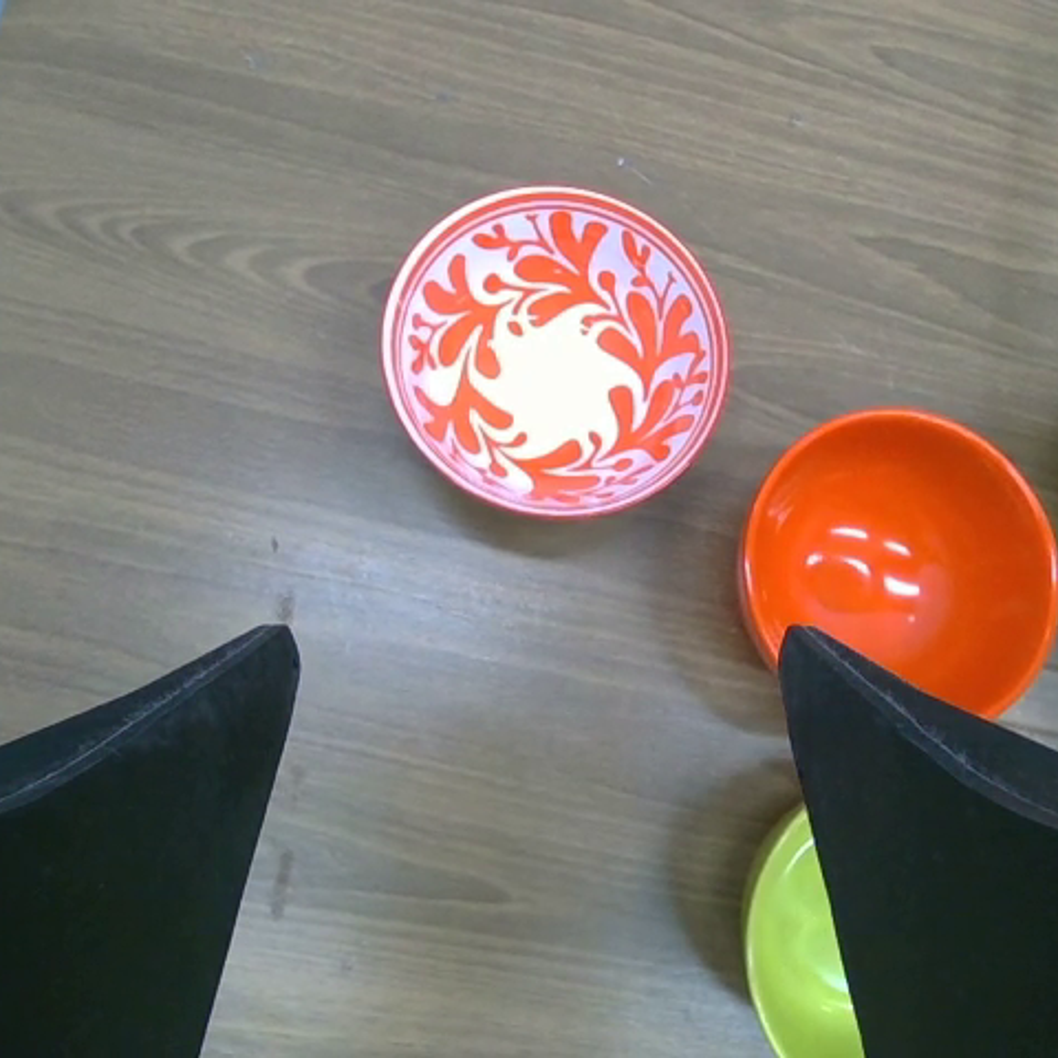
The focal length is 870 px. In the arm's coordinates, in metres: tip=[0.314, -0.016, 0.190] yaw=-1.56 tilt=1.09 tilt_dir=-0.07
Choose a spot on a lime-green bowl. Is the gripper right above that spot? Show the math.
Lime-green bowl: pixel (799, 990)
Going straight down, the gripper lands at: (488, 686)
Error right in the image ≈ 0.111 m
Error up in the image ≈ -0.106 m
Image right, in the arm's axes = (cos(yaw), sin(yaw)) = (cos(-1.56), sin(-1.56)) = (0.011, -1.000)
Image up, in the arm's axes = (-sin(yaw), cos(yaw)) = (1.000, 0.011)
Move = error right × image right + error up × image up = 0.111 × (0.011, -1.000) + (-0.106) × (1.000, 0.011) = (-0.105, -0.112) m
Goal = tip + move = (0.314, -0.016) + (-0.105, -0.112) = (0.209, -0.128) m
Distance to move = √((-0.105)² + (-0.112)²) = 0.154 m
Lined up (within 0.02 m)? 0.154 ≥ 0.02, so no
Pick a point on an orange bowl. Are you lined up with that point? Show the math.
Orange bowl: pixel (898, 534)
Going straight down, the gripper lands at: (488, 686)
Error right in the image ≈ 0.149 m
Error up in the image ≈ 0.054 m
Image right, in the arm's axes = (cos(yaw), sin(yaw)) = (cos(-1.56), sin(-1.56)) = (0.011, -1.000)
Image up, in the arm's axes = (-sin(yaw), cos(yaw)) = (1.000, 0.011)
Move = error right × image right + error up × image up = 0.149 × (0.011, -1.000) + 0.054 × (1.000, 0.011) = (0.056, -0.148) m
Goal = tip + move = (0.314, -0.016) + (0.056, -0.148) = (0.370, -0.164) m
Distance to move = √(0.056² + (-0.148)²) = 0.158 m
Lined up (within 0.02 m)? 0.158 ≥ 0.02, so no
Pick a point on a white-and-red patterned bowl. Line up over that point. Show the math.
White-and-red patterned bowl: pixel (554, 340)
Going straight down, the gripper lands at: (488, 686)
Error right in the image ≈ 0.021 m
Error up in the image ≈ 0.129 m
Image right, in the arm's axes = (cos(yaw), sin(yaw)) = (cos(-1.56), sin(-1.56)) = (0.011, -1.000)
Image up, in the arm's axes = (-sin(yaw), cos(yaw)) = (1.000, 0.011)
Move = error right × image right + error up × image up = 0.021 × (0.011, -1.000) + 0.129 × (1.000, 0.011) = (0.129, -0.020) m
Goal = tip + move = (0.314, -0.016) + (0.129, -0.020) = (0.443, -0.036) m
Distance to move = √(0.129² + (-0.020)²) = 0.131 m
Lined up to begin with (within 0.02 m)? 0.131 ≥ 0.02, so no
